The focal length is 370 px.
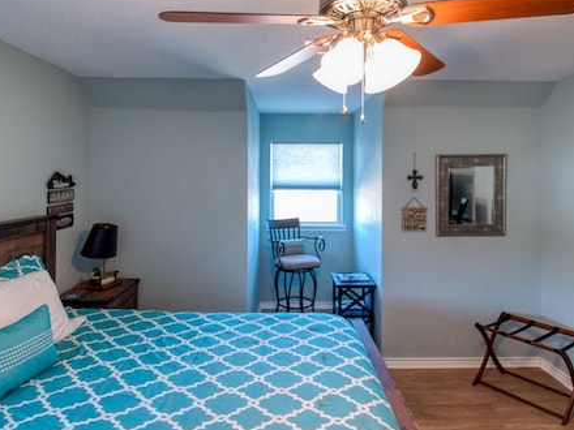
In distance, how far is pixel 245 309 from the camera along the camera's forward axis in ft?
11.4

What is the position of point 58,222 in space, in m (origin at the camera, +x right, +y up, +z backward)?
(-1.77, -0.05, -2.85)

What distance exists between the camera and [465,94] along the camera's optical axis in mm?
3174

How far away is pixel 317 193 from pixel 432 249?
1.78 m

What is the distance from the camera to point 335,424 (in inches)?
57.2

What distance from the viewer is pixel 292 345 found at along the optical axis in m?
2.12

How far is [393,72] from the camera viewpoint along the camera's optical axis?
4.12 ft

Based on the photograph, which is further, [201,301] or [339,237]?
[339,237]

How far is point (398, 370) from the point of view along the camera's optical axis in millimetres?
3396

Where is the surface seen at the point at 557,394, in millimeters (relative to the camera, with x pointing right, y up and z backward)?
(2092, -1373, -3014)

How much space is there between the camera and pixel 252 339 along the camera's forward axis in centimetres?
220

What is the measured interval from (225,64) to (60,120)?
1397mm

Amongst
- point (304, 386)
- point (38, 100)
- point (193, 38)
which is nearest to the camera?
point (304, 386)

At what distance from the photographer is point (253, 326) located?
2.39 metres

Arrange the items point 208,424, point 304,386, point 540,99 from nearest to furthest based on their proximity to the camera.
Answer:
point 208,424, point 304,386, point 540,99

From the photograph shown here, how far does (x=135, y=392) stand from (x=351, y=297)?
2393 mm

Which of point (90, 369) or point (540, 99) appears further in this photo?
point (540, 99)

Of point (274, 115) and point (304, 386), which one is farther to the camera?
point (274, 115)

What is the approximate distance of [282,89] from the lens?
131 inches

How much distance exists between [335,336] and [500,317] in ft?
5.71

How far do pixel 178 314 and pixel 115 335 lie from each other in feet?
1.49

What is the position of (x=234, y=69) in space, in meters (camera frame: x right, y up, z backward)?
(-0.40, 1.11, -2.74)

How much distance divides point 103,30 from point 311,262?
2.85m
